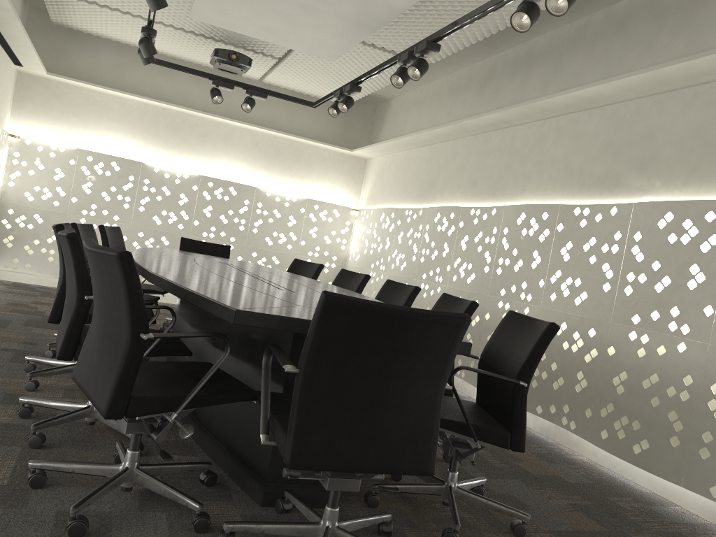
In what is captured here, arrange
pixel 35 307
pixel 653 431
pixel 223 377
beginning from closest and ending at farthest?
1. pixel 223 377
2. pixel 653 431
3. pixel 35 307

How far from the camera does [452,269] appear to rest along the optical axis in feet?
16.2

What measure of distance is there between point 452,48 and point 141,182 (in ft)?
11.4

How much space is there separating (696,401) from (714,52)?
1.55m

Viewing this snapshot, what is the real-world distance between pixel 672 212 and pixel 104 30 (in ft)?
16.7

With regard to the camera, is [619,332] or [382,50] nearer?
[619,332]

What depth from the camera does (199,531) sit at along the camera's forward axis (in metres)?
1.75

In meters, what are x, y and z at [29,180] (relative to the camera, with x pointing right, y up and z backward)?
(-3.16, 0.85, -5.96)

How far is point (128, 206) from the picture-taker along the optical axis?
643 centimetres

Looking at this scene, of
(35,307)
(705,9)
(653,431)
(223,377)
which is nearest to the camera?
(223,377)

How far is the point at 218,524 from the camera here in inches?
72.0

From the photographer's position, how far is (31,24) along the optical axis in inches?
236

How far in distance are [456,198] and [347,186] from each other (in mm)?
2291

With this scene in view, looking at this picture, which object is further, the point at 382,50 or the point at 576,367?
the point at 382,50

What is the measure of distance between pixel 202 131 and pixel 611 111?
4370 millimetres

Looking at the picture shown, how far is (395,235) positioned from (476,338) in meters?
1.86

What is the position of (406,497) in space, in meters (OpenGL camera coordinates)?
(0.18, -0.86, -2.32)

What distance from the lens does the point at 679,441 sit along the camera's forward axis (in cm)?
290

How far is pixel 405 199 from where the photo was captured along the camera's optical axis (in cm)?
615

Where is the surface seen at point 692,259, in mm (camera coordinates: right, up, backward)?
(1571, 44, -2912)

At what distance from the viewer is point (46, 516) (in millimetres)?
1688

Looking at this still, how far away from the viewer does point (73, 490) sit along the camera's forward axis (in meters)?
1.87

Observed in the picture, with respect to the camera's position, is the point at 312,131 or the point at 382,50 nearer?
the point at 382,50
